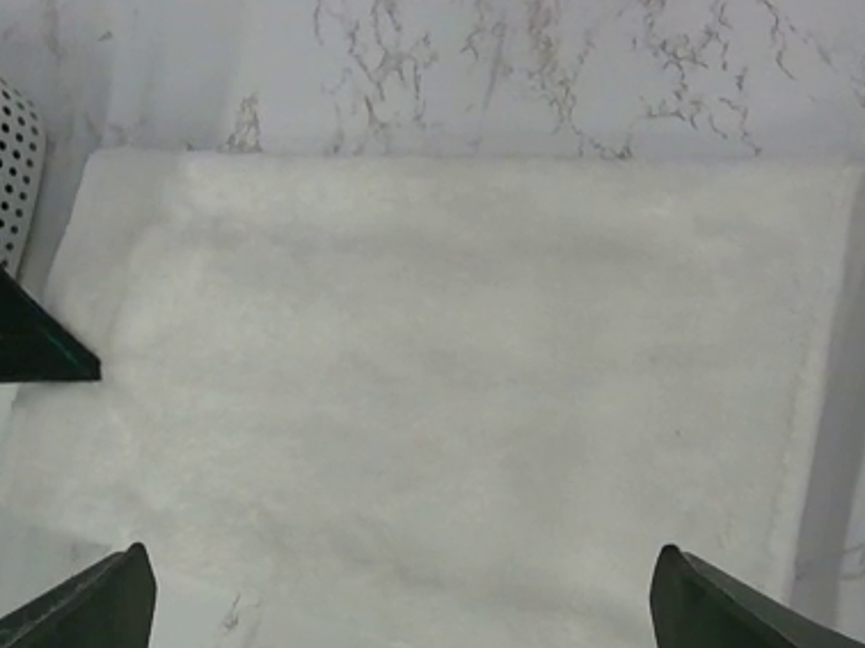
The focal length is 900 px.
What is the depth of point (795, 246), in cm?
34.0
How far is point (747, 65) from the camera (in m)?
0.36
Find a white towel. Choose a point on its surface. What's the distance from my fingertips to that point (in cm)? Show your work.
Where the fingertips would meet: at (398, 574), depth: about 14.9 cm
White towel: at (422, 401), depth: about 39.0 cm
Forward = object depth - fingertip depth = 39.0 - 14.9 = 24.1 cm
Right of the fingertips: about 0.7 cm
Down from the fingertips: about -4.1 cm
Total distance = sqrt(forward^2 + right^2 + down^2) = sqrt(24.1^2 + 0.7^2 + (-4.1)^2) = 24.5 cm
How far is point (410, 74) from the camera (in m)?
0.45
